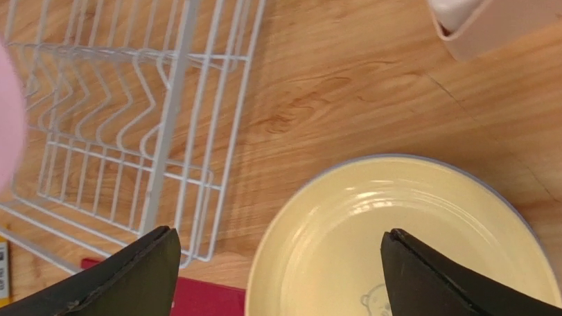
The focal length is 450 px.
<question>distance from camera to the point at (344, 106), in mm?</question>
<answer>351 millimeters</answer>
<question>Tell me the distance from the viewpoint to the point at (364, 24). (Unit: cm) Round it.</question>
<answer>35 centimeters</answer>
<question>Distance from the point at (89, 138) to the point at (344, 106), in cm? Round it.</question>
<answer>31 centimeters</answer>
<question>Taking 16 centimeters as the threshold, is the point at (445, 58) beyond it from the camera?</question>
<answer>yes</answer>
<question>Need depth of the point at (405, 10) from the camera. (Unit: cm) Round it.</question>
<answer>34 centimeters</answer>
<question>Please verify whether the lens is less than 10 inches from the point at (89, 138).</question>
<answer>no</answer>
